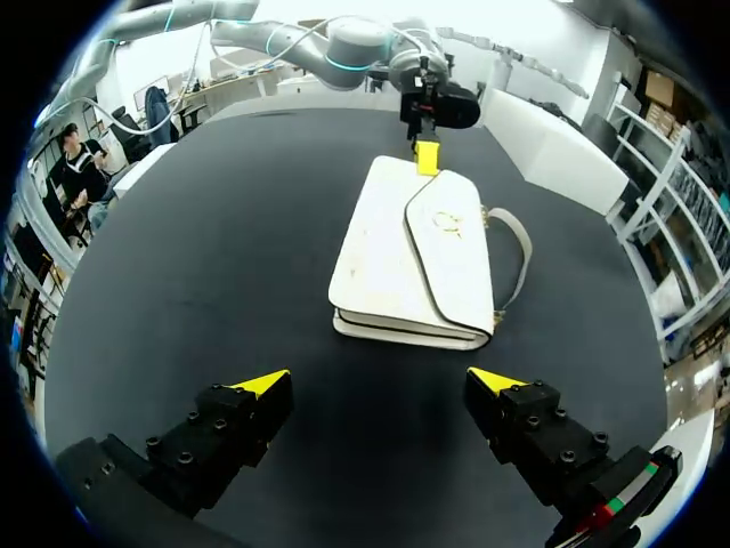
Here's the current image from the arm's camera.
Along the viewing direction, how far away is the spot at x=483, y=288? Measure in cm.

Somewhere near 18.3 cm.

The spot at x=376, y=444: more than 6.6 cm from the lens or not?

yep

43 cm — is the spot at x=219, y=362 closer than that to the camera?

yep

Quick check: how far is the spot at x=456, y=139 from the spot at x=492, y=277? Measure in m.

They're about 0.408 m apart.

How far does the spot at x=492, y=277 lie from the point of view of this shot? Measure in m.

Depth: 0.261 m.

